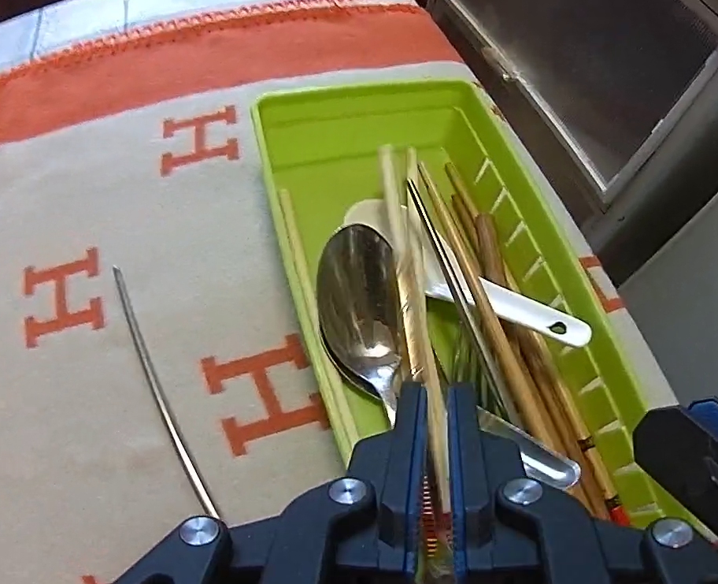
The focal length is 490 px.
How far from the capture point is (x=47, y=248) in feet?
0.72

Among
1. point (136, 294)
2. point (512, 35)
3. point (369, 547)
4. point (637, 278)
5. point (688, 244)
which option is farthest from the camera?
point (512, 35)

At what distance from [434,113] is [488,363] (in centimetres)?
14.4

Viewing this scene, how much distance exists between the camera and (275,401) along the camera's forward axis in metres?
0.20

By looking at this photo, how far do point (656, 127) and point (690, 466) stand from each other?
51.0cm

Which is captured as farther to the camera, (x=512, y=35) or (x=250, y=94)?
(x=512, y=35)

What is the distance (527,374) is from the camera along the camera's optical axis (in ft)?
0.68

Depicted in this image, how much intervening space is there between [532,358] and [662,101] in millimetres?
438

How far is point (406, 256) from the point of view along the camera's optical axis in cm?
20.5

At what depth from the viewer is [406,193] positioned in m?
0.22

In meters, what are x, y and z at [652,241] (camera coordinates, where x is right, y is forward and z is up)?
(0.420, 0.604, 0.070)

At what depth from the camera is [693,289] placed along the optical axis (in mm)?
494

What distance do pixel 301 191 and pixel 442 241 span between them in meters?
0.08

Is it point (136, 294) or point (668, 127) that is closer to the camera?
point (136, 294)

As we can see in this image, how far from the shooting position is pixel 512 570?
0.218ft

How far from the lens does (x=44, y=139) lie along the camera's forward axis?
0.25 metres

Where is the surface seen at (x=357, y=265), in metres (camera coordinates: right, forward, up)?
(-0.001, 0.200, 0.011)

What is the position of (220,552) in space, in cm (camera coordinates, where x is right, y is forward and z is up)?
(-2.5, 7.0, -4.3)

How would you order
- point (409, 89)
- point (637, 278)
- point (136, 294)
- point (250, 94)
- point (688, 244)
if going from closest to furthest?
point (136, 294) → point (409, 89) → point (250, 94) → point (688, 244) → point (637, 278)

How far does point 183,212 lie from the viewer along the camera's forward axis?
237 millimetres

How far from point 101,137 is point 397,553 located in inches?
10.99

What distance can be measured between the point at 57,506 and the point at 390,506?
17.1 centimetres

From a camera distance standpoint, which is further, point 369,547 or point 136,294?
point 136,294
